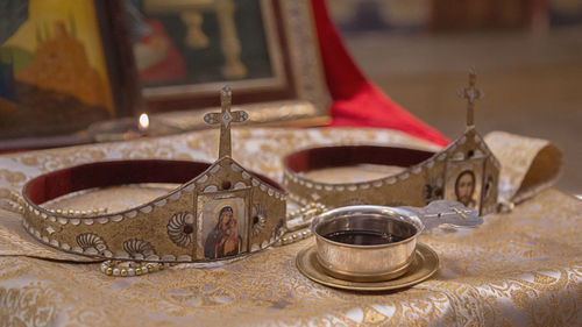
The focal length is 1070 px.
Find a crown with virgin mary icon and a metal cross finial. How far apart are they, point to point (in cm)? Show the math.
Crown with virgin mary icon: pixel (169, 218), depth: about 79.9 cm
Metal cross finial: pixel (225, 120), depth: about 79.3 cm
Difference across the image: about 8.4 cm
Depth difference = 79.9 - 79.3 = 0.6 cm
Straight-line distance = sqrt(difference across the image^2 + depth difference^2) = sqrt(8.4^2 + 0.6^2) = 8.4 cm
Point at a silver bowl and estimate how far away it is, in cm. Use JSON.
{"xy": [366, 242], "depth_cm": 80.7}
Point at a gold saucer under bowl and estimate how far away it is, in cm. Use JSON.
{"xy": [405, 281], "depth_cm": 78.4}
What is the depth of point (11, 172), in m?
1.001
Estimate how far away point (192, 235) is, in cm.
80.4
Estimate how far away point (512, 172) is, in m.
1.037
